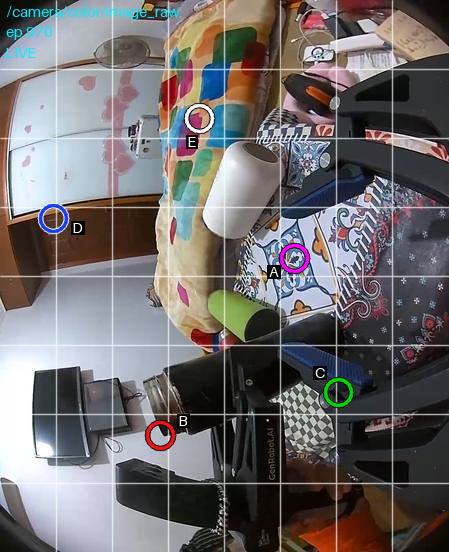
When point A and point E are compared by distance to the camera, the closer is point A.
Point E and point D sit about 250.2 cm from each other.
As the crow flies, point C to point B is 141.0 cm.
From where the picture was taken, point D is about 188.7 cm away.
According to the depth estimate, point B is 103.1 cm from the camera.
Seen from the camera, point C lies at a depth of 6.7 cm.
